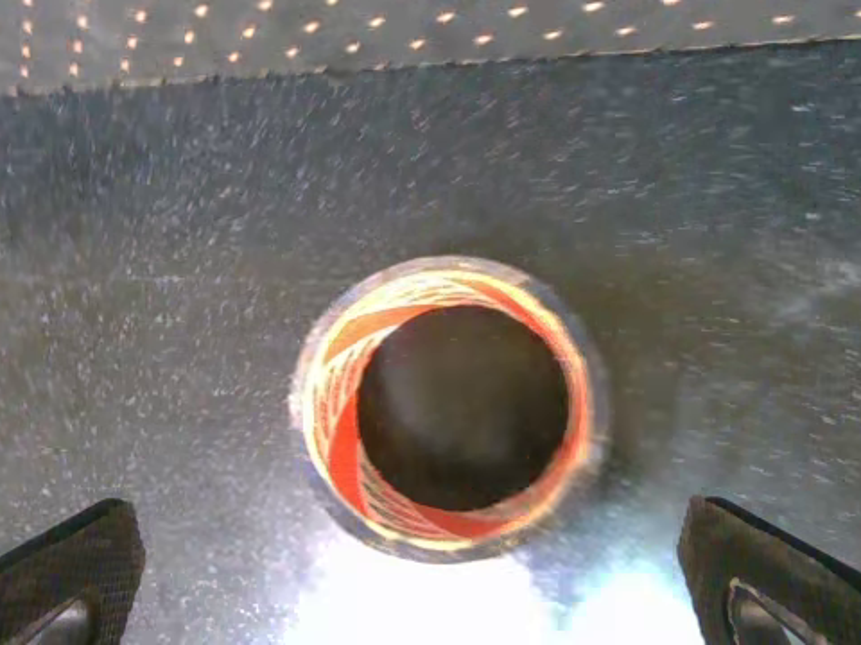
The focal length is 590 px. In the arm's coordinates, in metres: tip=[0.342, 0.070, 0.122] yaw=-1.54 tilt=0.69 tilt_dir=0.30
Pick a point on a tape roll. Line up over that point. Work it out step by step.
Tape roll: pixel (329, 421)
Spot straight below the gripper: (483, 465)
Gap right in the image ≈ -0.046 m
Gap up in the image ≈ 0.013 m
Image right, in the arm's axes = (cos(yaw), sin(yaw)) = (cos(-1.54), sin(-1.54)) = (0.031, -1.000)
Image up, in the arm's axes = (-sin(yaw), cos(yaw)) = (1.000, 0.031)
Move = gap right · image right + gap up · image up = -0.046 · (0.031, -1.000) + 0.013 · (1.000, 0.031) = (0.012, 0.046) m
New position = tip + move = (0.342, 0.070) + (0.012, 0.046) = (0.354, 0.116) m
Length of the move = √(0.012² + 0.046²) = 0.048 m
Lined up to begin with (within 0.02 m)? 0.048 ≥ 0.02, so no
